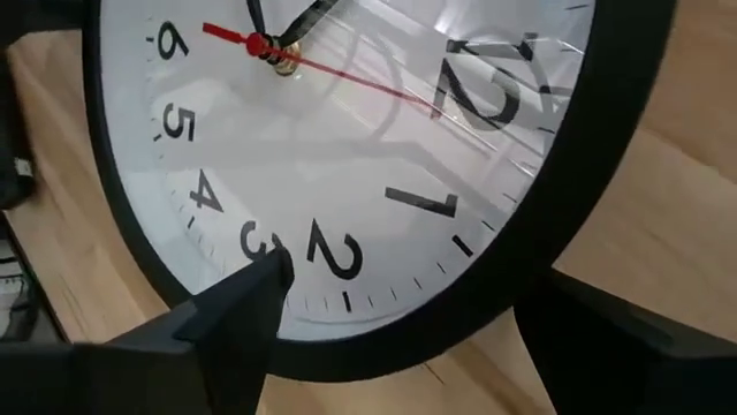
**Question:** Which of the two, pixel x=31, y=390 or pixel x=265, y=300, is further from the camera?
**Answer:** Pixel x=265, y=300.

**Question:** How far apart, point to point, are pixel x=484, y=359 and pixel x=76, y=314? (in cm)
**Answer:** 28.1 cm.

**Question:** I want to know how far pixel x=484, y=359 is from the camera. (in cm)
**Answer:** 12.0 cm.

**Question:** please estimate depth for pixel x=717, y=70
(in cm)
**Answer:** 8.6 cm.

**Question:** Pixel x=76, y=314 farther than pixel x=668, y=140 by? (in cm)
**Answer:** 16.9 cm.

